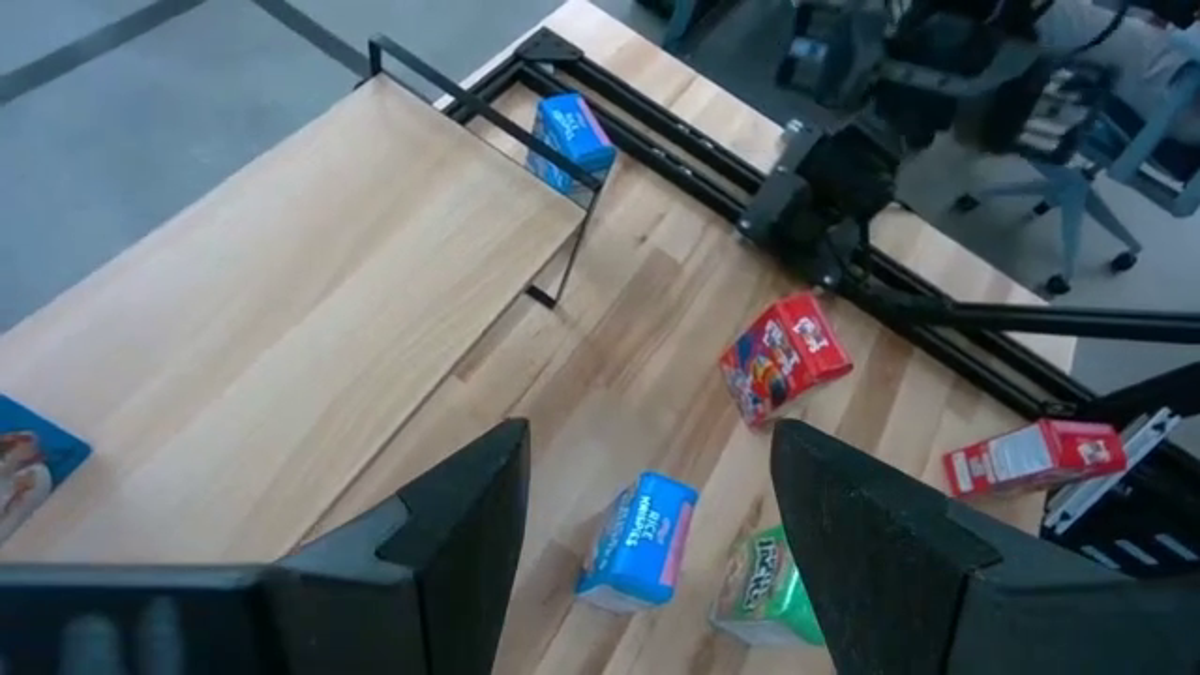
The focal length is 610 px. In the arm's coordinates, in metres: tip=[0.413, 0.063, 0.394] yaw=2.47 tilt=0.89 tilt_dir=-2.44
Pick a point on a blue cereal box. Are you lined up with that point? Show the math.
Blue cereal box: pixel (630, 565)
Spot straight below the gripper: (495, 630)
Gap right in the image ≈ 0.072 m
Gap up in the image ≈ 0.029 m
Image right, in the arm's axes = (cos(yaw), sin(yaw)) = (cos(2.47), sin(2.47)) = (-0.783, 0.622)
Image up, in the arm's axes = (-sin(yaw), cos(yaw)) = (-0.622, -0.783)
Move = gap right * image right + gap up * image up = 0.072 * (-0.783, 0.622) + 0.029 * (-0.622, -0.783) = (-0.074, 0.022) m
Goal = tip + move = (0.413, 0.063) + (-0.074, 0.022) = (0.339, 0.085) m
Distance to move = sqrt((-0.074)^2 + 0.022^2) = 0.077 m
Lined up (within 0.02 m)? 0.077 >= 0.02, so no
